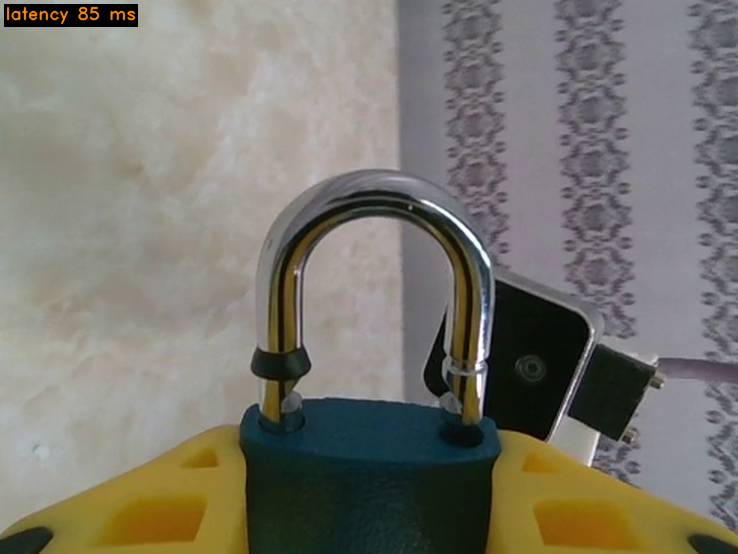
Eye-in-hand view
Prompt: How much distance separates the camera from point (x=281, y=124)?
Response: 46.6 cm

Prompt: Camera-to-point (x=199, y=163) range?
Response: 38.1 cm

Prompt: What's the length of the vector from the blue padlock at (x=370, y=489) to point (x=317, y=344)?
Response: 43.6 cm

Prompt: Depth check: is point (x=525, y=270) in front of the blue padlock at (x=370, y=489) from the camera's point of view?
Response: no

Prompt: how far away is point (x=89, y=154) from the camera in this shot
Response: 30.5 cm

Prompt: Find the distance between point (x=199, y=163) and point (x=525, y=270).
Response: 42.7 cm

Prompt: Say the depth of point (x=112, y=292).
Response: 31.8 cm

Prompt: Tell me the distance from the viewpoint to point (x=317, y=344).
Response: 51.0 cm

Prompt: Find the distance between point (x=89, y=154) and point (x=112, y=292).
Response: 7.4 cm

